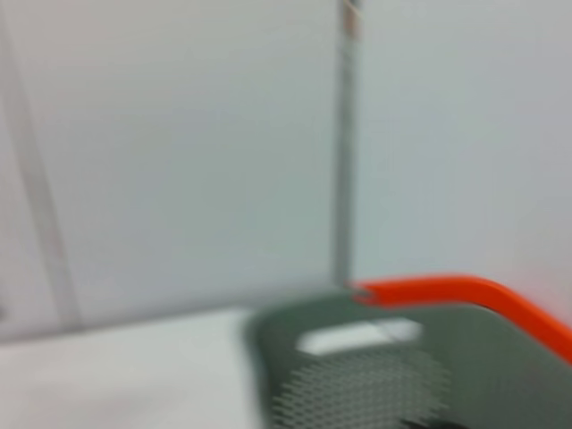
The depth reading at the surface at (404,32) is 0.67 meters.
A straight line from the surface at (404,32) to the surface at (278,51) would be 0.16 meters long.
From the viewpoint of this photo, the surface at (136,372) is 0.67 meters away.
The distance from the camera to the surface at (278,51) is 0.65 meters.
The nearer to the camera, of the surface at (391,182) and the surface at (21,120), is the surface at (21,120).
